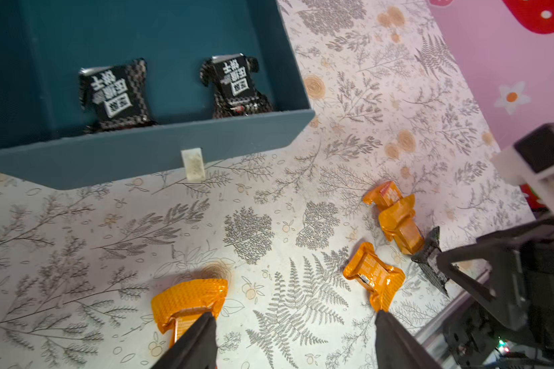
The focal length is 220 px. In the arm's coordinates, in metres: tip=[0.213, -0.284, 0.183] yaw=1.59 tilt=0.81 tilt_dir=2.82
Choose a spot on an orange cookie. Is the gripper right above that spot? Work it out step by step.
Orange cookie: pixel (188, 304)
Going straight down, the gripper lands at: (249, 284)
Error right in the image ≈ -0.058 m
Error up in the image ≈ -0.013 m
Image right, in the arm's axes = (cos(yaw), sin(yaw)) = (cos(1.59), sin(1.59)) = (-0.019, 1.000)
Image up, in the arm's axes = (-sin(yaw), cos(yaw)) = (-1.000, -0.019)
Move = error right × image right + error up × image up = -0.058 × (-0.019, 1.000) + (-0.013) × (-1.000, -0.019) = (0.014, -0.058) m
Goal = tip + move = (0.213, -0.284) + (0.014, -0.058) = (0.227, -0.342) m
Length of the move = √(0.014² + (-0.058)²) = 0.060 m
Lined up (within 0.02 m)? 0.060 ≥ 0.02, so no
